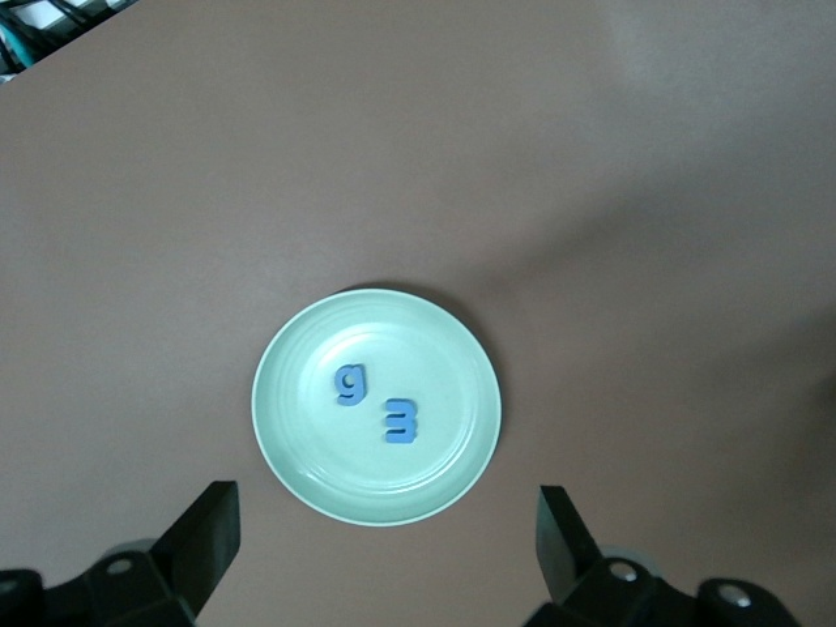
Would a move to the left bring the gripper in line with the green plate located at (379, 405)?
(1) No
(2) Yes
(2)

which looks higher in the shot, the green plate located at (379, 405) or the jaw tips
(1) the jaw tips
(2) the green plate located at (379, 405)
(2)

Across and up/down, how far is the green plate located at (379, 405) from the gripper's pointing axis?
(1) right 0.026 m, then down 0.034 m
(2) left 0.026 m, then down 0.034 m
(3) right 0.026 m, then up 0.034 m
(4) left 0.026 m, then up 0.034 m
(2)

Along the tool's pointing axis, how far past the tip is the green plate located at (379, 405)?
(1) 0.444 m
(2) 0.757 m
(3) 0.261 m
(3)

